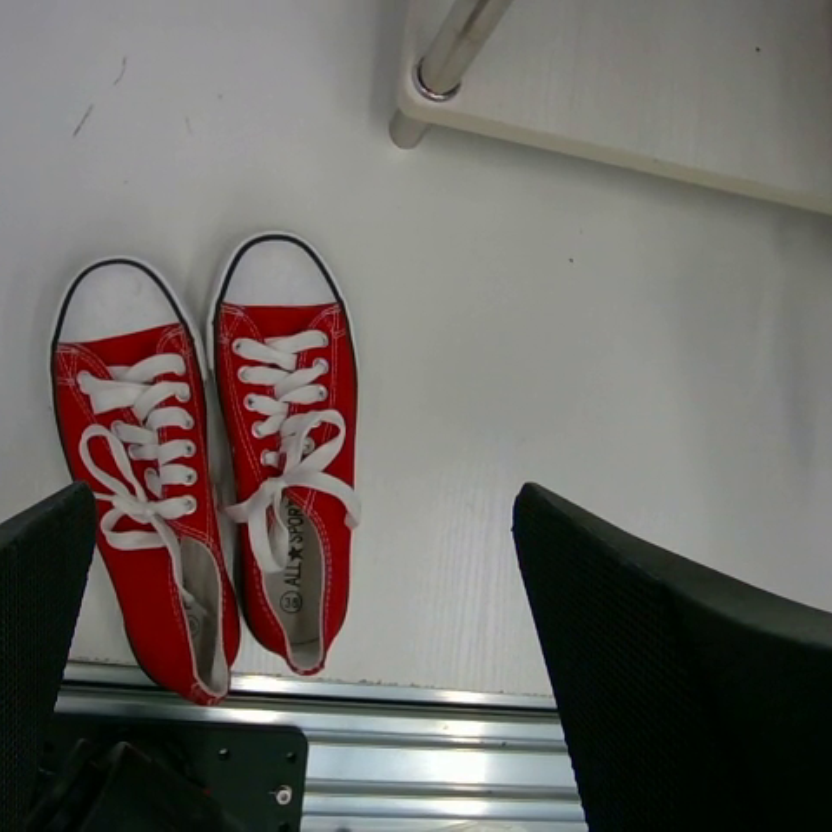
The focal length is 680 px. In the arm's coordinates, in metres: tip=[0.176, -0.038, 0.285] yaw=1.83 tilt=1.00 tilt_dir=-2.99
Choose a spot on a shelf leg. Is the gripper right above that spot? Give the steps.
Shelf leg: pixel (454, 51)
Going straight down, the gripper lands at: (239, 498)
Gap right in the image ≈ 0.106 m
Gap up in the image ≈ 0.234 m
Image right, in the arm's axes = (cos(yaw), sin(yaw)) = (cos(1.83), sin(1.83)) = (-0.256, 0.967)
Image up, in the arm's axes = (-sin(yaw), cos(yaw)) = (-0.967, -0.256)
Move = gap right × image right + gap up × image up = 0.106 × (-0.256, 0.967) + 0.234 × (-0.967, -0.256) = (-0.253, 0.043) m
Target = tip + move = (0.176, -0.038) + (-0.253, 0.043) = (-0.077, 0.005) m
Distance to move = √((-0.253)² + 0.043²) = 0.257 m
Lined up (within 0.02 m)? 0.257 ≥ 0.02, so no
